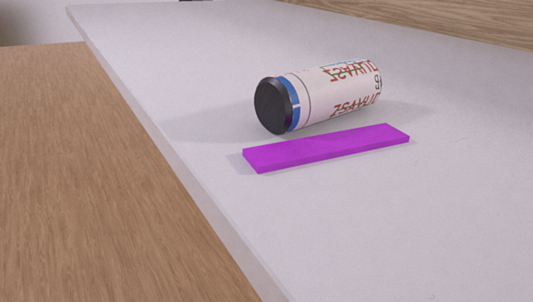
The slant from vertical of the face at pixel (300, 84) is 54 degrees.
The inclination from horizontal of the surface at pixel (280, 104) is 90 degrees.
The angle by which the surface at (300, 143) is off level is 0 degrees.
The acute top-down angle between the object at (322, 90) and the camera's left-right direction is 39 degrees.
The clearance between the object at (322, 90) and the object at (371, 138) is 1.1 cm.
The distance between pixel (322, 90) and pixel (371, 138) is 6.2 cm.
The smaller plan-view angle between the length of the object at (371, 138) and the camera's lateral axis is 25 degrees.
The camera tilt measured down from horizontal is 28 degrees.
